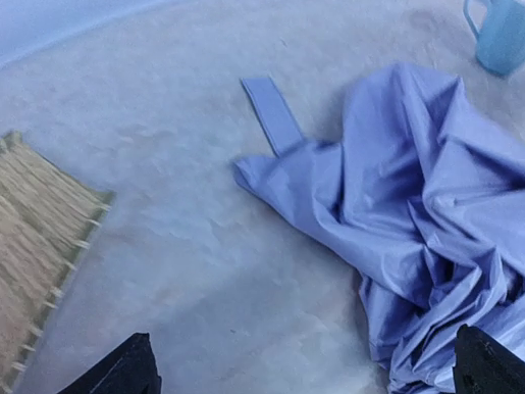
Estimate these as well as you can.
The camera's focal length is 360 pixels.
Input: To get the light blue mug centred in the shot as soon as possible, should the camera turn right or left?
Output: right
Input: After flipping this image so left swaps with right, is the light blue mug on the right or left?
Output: left
